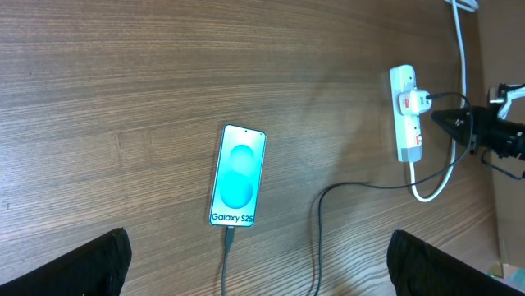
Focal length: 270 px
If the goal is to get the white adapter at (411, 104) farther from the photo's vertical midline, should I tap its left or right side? Left.
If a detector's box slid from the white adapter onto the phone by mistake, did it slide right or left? Left.
